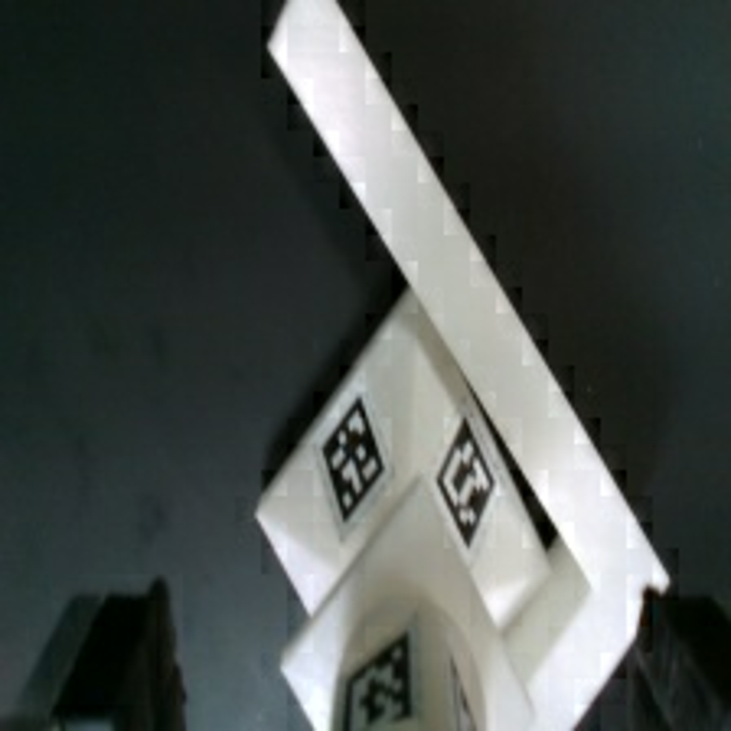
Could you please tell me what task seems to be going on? The gripper seems to be handling or assembling white parts with markers, though the exact task isn't clear.
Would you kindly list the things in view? White parts, black-and-white square markers, dark surface, dark gripper fingers
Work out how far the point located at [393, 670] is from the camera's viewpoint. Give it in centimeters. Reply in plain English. About 13.2 centimeters.
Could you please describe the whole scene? Several white, angular parts sit together on a dark, plain surface, with one long, straight bar stretching toward the top of the view. Some of the parts carry black-and-white square markers, including a rounded piece near the bottom. Dark gripper fingers are partly visible at the lower left and right corners.
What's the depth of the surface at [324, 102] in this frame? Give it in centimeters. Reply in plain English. Looks like 16.4 centimeters.
